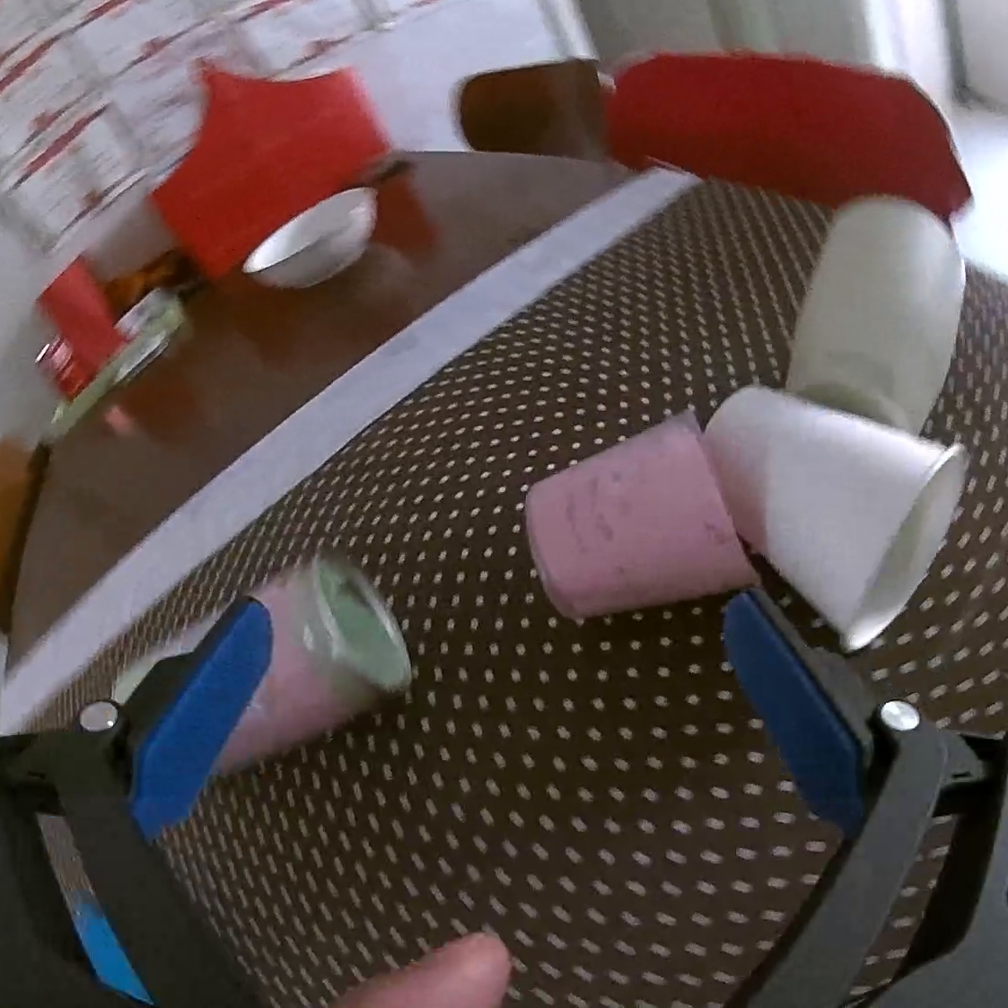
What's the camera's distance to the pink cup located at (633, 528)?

about 18.0 cm

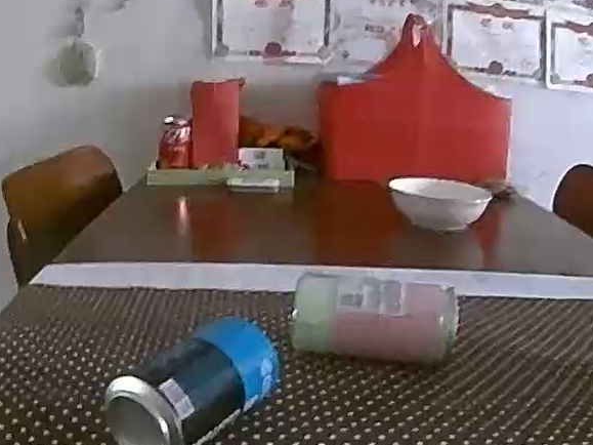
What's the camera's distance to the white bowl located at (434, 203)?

about 94.6 cm

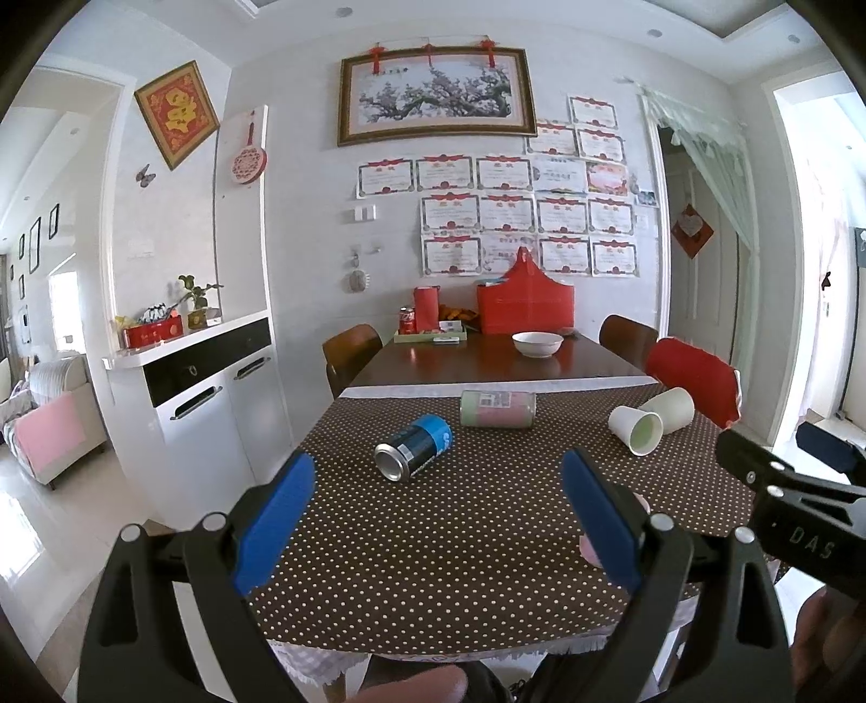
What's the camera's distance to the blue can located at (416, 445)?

about 46.9 cm

